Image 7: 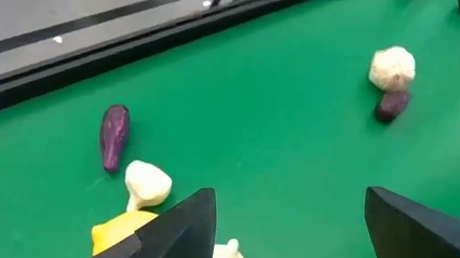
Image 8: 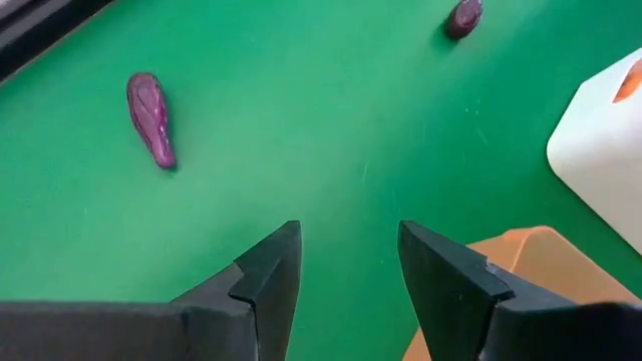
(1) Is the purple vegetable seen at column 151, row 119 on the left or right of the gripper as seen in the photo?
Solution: Left
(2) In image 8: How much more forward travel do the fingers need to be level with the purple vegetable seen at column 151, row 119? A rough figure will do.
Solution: 0.10 m
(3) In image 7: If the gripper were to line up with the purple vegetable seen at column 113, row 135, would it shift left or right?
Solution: Left
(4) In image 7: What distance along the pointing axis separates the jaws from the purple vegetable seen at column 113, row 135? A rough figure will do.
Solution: 0.17 m
